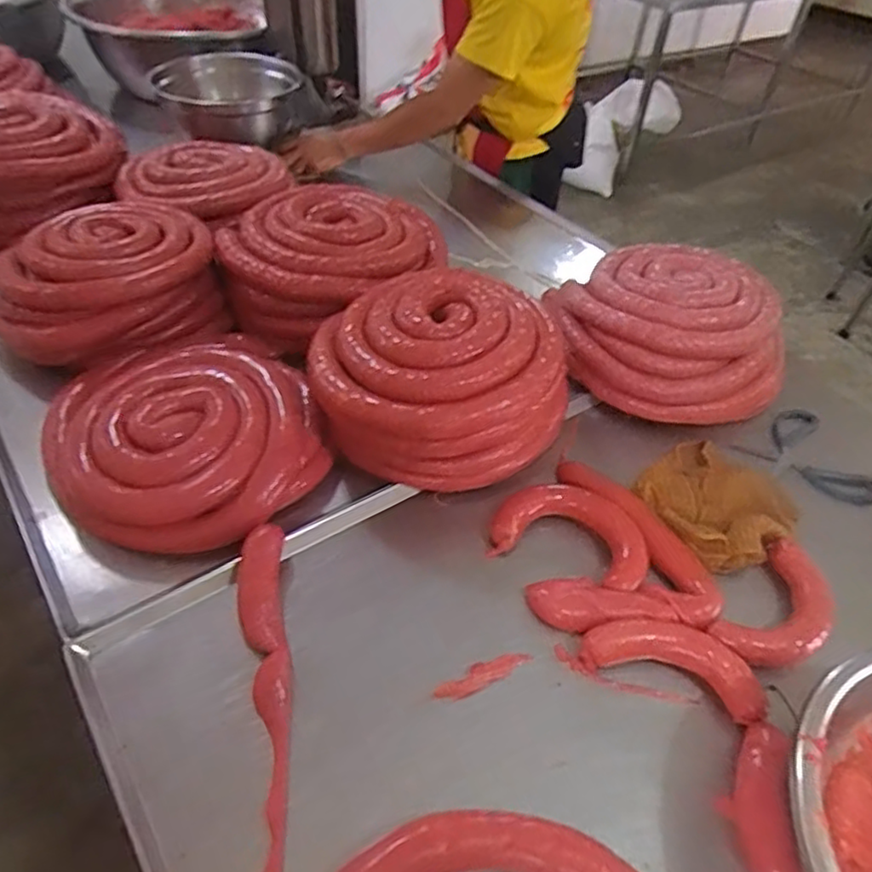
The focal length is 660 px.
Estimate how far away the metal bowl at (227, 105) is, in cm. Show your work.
Opposite edges: (149, 73), (301, 90)
Actual size ≈ 34.7 cm
Apparent size = √((301 − 149)² + (90 − 73)²) = 153 px
Depth = focal length × actual size / apparent size = 660 × 34.7 / 153 = 149.7 cm
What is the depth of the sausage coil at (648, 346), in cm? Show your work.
Opposite edges: (546, 306), (781, 306)
Actual size ≈ 35.0 cm
Apparent size = 781 − 546 = 235 px
Depth = focal length × actual size / apparent size = 660 × 35.0 / 235 = 98.3 cm
